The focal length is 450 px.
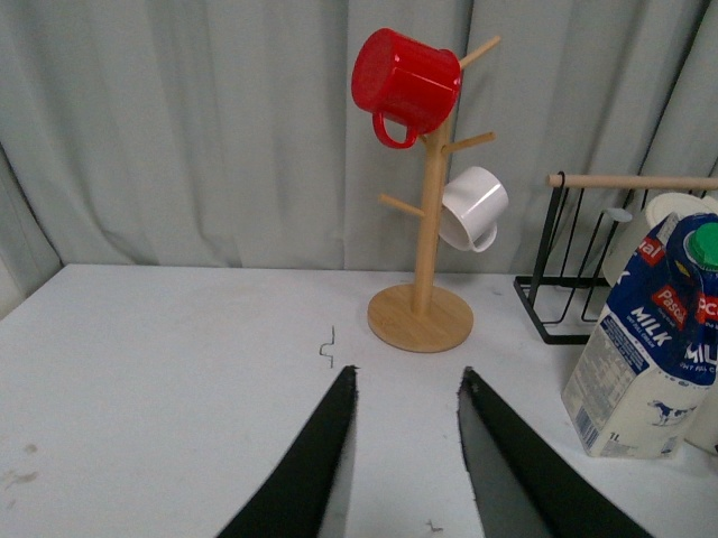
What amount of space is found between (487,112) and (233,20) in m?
0.279

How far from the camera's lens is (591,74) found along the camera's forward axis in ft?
1.582

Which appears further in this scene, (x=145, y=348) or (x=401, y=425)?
(x=145, y=348)

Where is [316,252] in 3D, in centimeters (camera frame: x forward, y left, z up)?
(62.0, 5.8, 3.2)

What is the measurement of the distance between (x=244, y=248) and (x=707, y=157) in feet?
1.917

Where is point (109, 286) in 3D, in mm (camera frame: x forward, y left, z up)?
(599, 336, -14)

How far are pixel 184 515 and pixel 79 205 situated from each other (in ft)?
1.392

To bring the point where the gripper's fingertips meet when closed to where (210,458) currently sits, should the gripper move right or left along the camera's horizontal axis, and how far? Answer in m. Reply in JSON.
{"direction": "left", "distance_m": 0.135}

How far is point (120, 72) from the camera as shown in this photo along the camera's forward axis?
0.465 m

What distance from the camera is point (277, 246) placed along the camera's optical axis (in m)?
0.611

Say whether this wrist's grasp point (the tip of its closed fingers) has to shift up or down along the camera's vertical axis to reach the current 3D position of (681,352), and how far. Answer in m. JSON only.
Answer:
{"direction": "down", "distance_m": 0.031}

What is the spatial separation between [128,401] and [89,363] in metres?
0.083

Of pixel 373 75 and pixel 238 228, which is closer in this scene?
pixel 373 75

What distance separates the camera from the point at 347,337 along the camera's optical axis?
1.693 feet

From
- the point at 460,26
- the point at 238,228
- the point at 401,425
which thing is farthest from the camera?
the point at 238,228

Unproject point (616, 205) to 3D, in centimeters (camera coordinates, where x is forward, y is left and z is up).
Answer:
(54.9, -31.8, 8.7)

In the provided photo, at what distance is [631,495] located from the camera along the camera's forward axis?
1.164 ft

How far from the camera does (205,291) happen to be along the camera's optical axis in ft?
1.940

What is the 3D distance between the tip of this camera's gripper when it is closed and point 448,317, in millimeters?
438

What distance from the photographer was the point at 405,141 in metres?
0.395

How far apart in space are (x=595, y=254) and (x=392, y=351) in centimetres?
31.8

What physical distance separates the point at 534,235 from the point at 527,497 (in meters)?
0.578

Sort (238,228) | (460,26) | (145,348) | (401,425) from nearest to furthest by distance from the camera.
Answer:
(401,425)
(460,26)
(145,348)
(238,228)

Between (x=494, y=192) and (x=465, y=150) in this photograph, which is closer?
(x=494, y=192)

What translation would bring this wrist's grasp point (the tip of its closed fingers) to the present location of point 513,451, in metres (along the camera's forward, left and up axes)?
(-0.029, -0.016, -0.007)

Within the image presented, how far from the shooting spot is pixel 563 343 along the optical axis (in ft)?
1.678

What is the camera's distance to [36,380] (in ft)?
1.477
